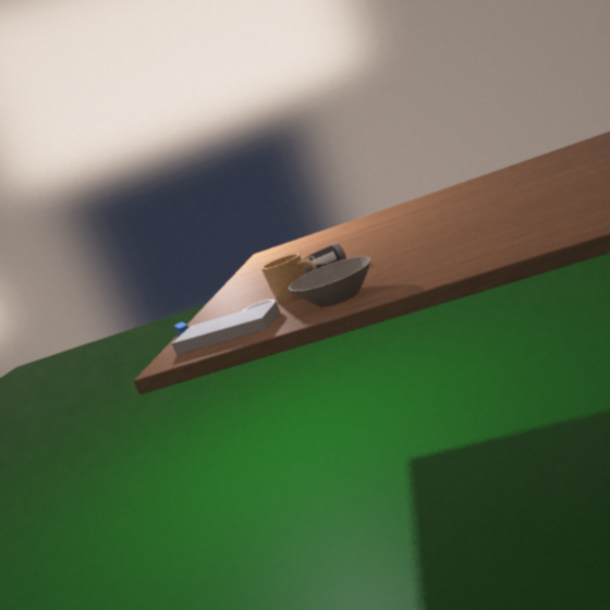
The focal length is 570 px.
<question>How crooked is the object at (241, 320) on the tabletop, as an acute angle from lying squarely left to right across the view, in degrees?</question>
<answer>14</answer>
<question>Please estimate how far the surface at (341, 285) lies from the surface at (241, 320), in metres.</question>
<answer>0.20</answer>
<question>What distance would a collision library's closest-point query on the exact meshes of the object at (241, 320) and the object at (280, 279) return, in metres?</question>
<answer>0.05</answer>
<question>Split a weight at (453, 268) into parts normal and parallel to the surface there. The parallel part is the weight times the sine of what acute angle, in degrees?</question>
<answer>0</answer>
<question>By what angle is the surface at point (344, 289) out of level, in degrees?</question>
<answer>50</answer>
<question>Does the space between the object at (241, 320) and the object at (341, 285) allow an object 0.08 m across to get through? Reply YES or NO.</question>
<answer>NO</answer>
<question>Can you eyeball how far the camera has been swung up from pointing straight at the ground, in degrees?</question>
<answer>76</answer>
